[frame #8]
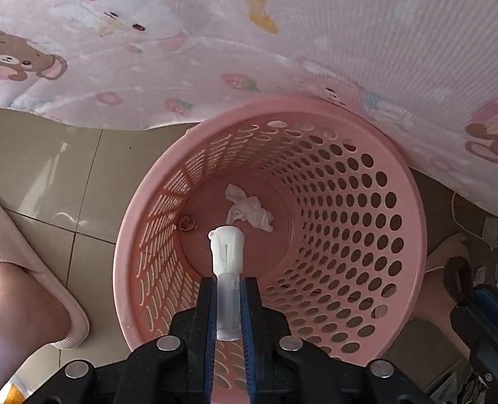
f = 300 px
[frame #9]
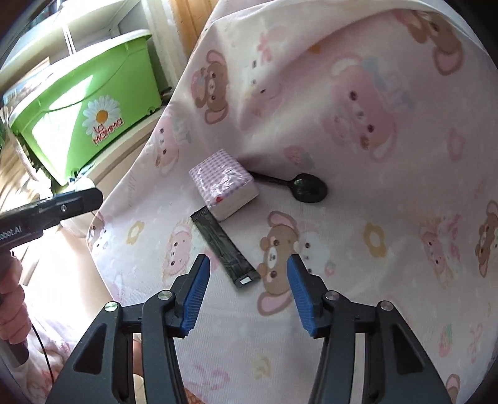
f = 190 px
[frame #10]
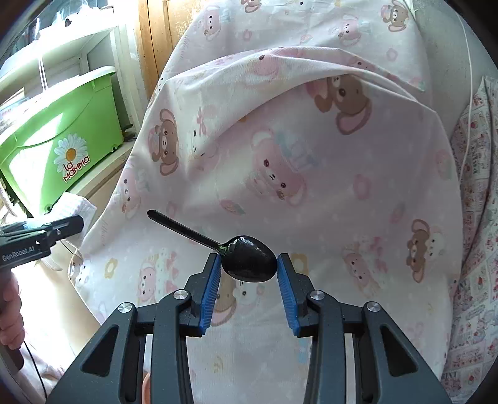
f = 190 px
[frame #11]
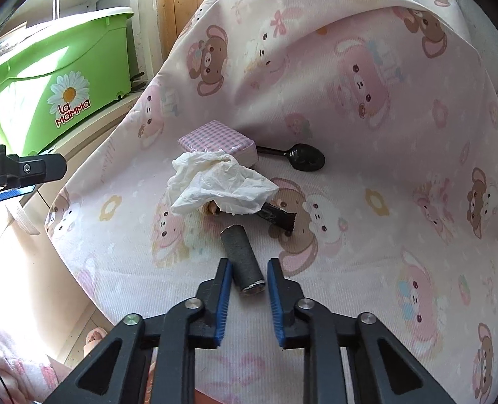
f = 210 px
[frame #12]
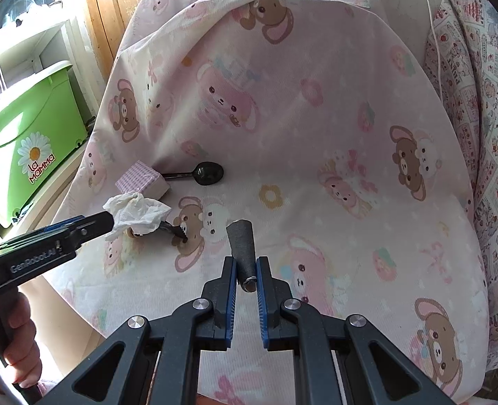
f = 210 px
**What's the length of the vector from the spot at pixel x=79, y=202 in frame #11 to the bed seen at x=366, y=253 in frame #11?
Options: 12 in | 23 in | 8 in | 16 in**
12 in

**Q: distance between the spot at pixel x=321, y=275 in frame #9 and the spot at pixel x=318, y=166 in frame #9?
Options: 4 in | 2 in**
4 in

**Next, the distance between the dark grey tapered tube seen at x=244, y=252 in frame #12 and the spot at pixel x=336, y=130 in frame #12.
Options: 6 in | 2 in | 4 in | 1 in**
6 in

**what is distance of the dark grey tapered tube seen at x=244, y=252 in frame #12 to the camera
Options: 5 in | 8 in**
5 in

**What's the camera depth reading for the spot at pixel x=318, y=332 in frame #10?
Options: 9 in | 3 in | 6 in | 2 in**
2 in

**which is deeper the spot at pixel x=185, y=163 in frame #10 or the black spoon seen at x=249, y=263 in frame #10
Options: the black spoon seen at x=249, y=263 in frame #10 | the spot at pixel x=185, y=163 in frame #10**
the spot at pixel x=185, y=163 in frame #10

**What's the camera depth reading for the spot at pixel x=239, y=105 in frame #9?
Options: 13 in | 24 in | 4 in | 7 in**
7 in

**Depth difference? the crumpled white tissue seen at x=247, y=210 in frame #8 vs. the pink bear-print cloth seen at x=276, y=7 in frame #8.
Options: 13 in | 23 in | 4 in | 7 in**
13 in

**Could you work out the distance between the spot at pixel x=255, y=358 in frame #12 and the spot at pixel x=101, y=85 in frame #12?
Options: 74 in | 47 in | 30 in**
30 in

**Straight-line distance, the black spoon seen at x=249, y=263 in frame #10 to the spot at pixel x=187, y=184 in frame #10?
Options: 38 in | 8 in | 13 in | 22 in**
8 in

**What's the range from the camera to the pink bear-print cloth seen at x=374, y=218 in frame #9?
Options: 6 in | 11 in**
6 in

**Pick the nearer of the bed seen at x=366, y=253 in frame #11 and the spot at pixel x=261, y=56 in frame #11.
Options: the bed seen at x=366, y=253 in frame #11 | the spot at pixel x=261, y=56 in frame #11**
the bed seen at x=366, y=253 in frame #11

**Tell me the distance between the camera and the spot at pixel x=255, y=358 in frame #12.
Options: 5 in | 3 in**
5 in

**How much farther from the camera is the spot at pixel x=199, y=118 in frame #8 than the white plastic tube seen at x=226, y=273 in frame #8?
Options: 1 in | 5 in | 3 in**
5 in

